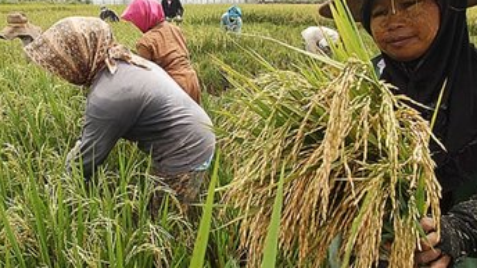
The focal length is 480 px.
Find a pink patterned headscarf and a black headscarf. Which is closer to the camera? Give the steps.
Pink patterned headscarf: pixel (144, 13), depth ≈ 280.7 cm
Black headscarf: pixel (459, 75), depth ≈ 103.2 cm
Compare the depths: 103.2 < 280.7
Closer to the camera: black headscarf
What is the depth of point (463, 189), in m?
1.025
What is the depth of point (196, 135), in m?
1.792
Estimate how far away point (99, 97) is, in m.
1.638
